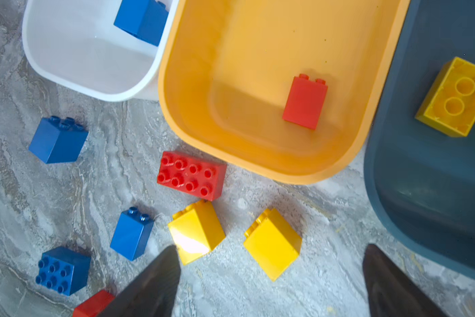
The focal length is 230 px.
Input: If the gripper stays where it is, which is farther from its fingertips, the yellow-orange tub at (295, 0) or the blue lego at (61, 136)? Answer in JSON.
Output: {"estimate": "blue lego"}
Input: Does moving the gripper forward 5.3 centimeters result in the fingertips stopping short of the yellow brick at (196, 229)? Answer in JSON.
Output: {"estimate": true}
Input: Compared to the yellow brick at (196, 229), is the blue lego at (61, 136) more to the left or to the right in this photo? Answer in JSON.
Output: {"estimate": "left"}
